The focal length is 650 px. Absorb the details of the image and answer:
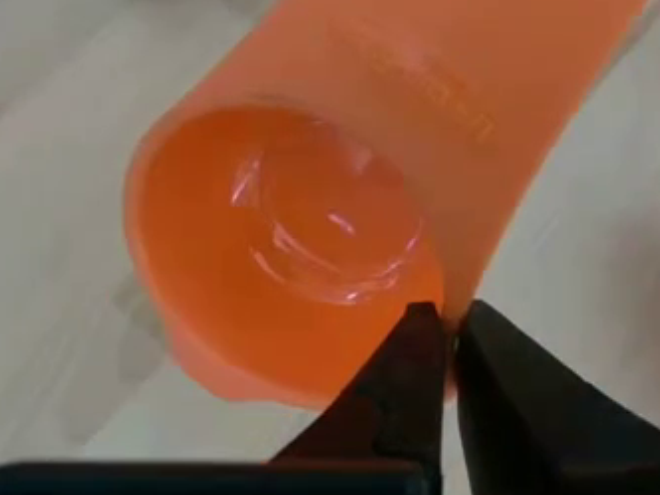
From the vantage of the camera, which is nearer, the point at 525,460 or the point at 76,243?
the point at 525,460

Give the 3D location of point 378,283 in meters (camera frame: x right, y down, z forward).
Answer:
(0.010, 0.007, 0.131)

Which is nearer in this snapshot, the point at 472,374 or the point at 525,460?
the point at 525,460

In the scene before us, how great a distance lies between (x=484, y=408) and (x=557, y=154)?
0.595 feet

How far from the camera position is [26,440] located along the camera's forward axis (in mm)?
211

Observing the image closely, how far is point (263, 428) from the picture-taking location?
8.61 inches

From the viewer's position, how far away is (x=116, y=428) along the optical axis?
21.4 centimetres

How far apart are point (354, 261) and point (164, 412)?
11.5 cm

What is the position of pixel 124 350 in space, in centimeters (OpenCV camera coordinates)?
(-6.7, 3.3, 21.6)

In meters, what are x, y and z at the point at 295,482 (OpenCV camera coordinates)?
(-0.002, 0.013, 0.035)

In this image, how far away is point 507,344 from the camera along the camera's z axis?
0.086 metres

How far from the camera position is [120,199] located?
219 mm

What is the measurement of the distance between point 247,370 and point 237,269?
2.0 cm

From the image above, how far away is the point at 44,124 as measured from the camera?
218 mm

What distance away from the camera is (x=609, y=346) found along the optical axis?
23.4 cm

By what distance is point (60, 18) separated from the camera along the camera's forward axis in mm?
221

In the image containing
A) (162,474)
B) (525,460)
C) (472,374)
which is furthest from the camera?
(472,374)

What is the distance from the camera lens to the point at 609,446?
59mm

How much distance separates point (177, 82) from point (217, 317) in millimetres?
125

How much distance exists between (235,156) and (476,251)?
0.171 feet

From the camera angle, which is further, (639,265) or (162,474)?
(639,265)

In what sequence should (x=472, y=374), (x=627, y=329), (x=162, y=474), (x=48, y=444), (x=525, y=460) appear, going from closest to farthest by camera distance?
(x=162, y=474), (x=525, y=460), (x=472, y=374), (x=48, y=444), (x=627, y=329)
